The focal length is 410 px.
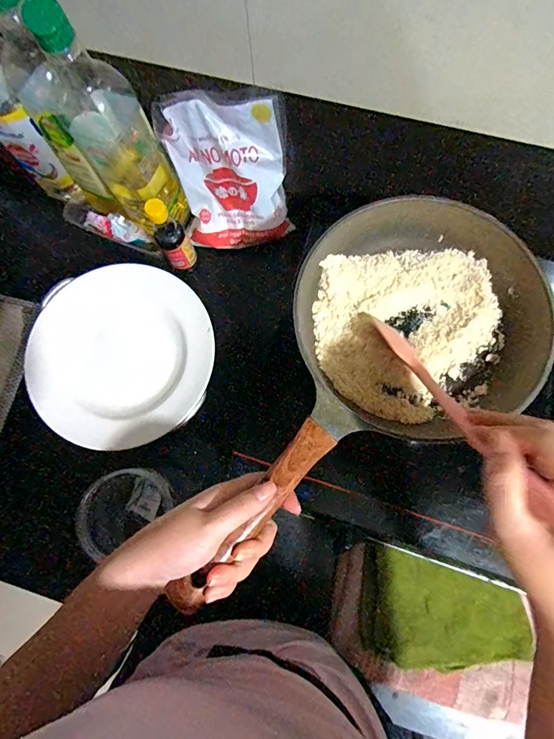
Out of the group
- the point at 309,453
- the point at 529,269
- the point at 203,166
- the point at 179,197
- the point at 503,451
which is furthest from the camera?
the point at 179,197

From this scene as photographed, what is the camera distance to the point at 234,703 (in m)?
0.249

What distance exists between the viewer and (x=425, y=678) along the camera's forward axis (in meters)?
0.455

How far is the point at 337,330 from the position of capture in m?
0.435

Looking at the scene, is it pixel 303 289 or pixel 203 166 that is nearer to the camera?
pixel 303 289

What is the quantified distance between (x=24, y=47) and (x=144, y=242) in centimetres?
23.6

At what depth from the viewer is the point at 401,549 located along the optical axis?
0.466 meters

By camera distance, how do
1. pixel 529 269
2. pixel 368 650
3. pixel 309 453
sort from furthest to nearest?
pixel 368 650 → pixel 529 269 → pixel 309 453

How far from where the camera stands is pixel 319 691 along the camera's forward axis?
13.41 inches

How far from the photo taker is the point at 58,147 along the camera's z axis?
50.3 centimetres

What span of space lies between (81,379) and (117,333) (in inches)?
2.67

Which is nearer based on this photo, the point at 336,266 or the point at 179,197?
the point at 336,266

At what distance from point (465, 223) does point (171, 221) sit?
0.346 meters

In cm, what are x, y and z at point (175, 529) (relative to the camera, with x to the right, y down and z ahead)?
(-7.5, 11.7, 29.7)

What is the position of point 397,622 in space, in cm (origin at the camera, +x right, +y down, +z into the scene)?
(13.9, 29.2, 46.7)

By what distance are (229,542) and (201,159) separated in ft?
1.480

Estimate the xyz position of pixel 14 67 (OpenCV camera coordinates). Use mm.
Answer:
(-279, -320, 430)

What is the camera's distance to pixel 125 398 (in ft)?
1.526

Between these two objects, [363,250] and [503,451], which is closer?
[503,451]

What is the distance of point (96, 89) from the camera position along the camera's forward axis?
0.417m

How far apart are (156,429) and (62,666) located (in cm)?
21.4

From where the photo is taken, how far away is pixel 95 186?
0.553 meters
